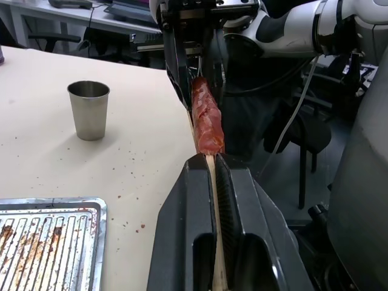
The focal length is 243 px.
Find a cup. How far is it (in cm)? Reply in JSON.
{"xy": [88, 110], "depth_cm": 34.5}
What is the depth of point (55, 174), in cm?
30.1
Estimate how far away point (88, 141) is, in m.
0.368
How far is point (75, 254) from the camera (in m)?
0.222
